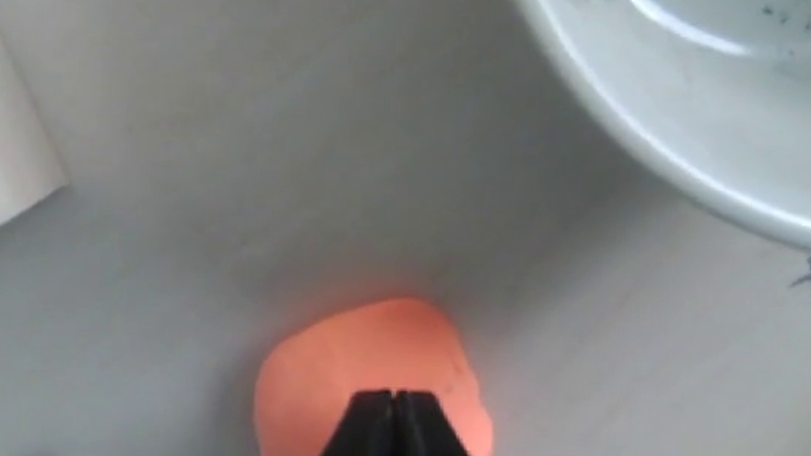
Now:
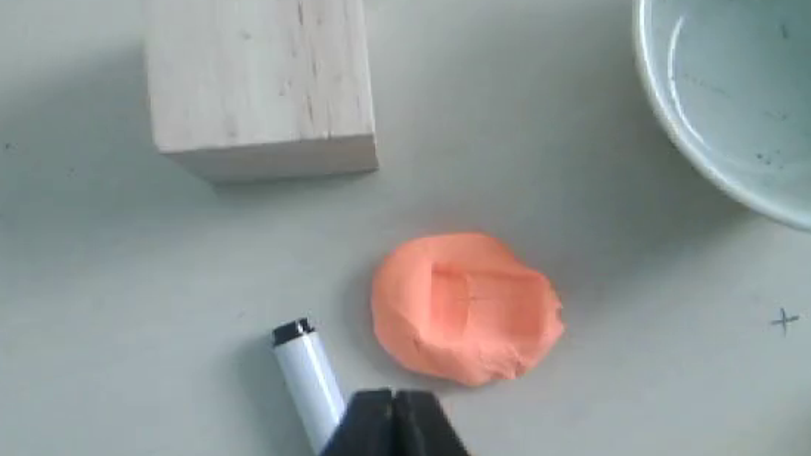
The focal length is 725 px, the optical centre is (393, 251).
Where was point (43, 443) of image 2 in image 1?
out of view
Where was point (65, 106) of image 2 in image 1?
out of view
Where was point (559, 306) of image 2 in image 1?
[456, 355]
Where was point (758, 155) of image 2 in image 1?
[774, 15]
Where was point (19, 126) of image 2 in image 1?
out of view
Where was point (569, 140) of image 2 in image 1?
[426, 53]
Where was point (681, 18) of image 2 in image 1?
out of view
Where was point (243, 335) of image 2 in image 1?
out of view
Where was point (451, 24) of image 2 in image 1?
out of view
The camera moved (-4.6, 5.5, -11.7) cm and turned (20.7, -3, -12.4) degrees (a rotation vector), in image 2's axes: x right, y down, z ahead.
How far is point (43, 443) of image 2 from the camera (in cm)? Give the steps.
Match in image 1: out of view, so can't triangulate
Depth by eye ≈ 25.2 cm
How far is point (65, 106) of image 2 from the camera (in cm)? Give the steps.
Match in image 1: out of view, so can't triangulate
Depth by eye ≈ 25.8 cm
